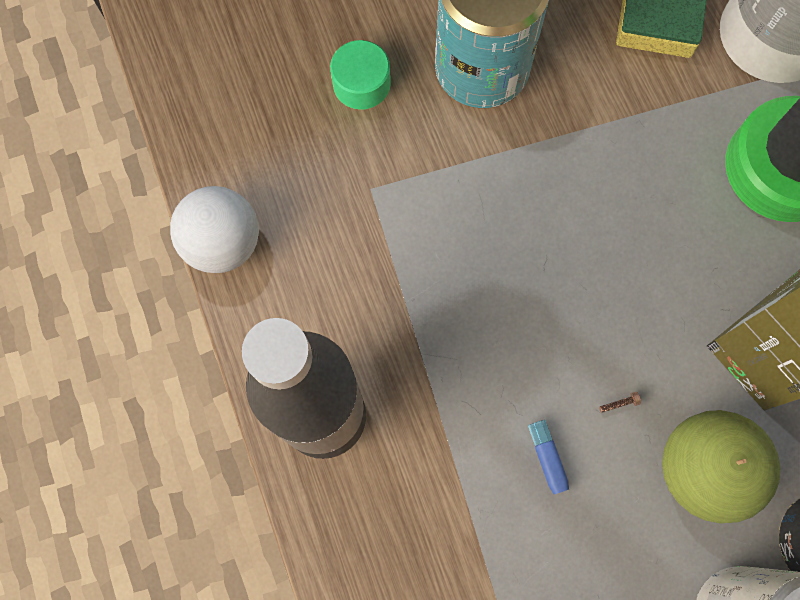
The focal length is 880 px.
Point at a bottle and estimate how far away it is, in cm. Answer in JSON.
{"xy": [303, 388], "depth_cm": 42.4}
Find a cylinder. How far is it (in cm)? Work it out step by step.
Pixel: (360, 74)
Edge pixels: (358, 40), (362, 108)
Span in the image = √((362 - 358)² + (108 - 40)²) = 68 px
Real span ≈ 5.0 cm
Distance = focal length × real span / span in the image = 880 × 5.0 / 68 = 64.7 cm
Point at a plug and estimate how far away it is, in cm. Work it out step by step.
Pixel: (549, 457)
Edge pixels: (536, 422), (561, 491)
Span in the image = √((561 - 536)² + (491 - 422)²) = 73 px
Real span ≈ 4.9 cm
Distance = focal length × real span / span in the image = 880 × 4.9 / 73 = 59.1 cm
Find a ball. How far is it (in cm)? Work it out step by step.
Pixel: (214, 229)
Edge pixels: (170, 229), (258, 229)
Span in the image = 258 - 170 = 88 px
Real span ≈ 6.0 cm
Distance = focal length × real span / span in the image = 880 × 6.0 / 88 = 60.0 cm
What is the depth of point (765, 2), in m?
0.613
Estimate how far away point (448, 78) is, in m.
0.653
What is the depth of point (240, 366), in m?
0.627
